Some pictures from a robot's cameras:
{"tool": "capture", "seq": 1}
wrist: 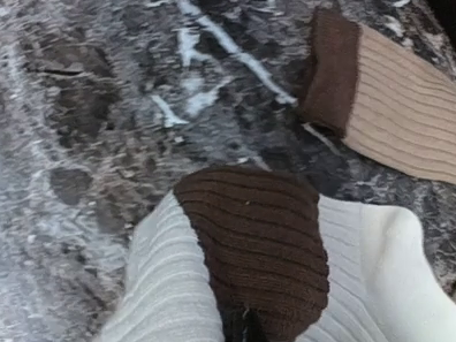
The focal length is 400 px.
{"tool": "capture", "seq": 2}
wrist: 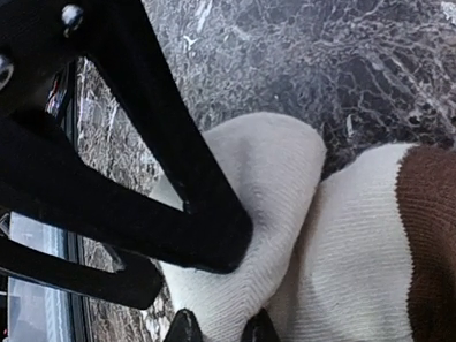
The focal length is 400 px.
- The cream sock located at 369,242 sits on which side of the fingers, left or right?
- Should be right.
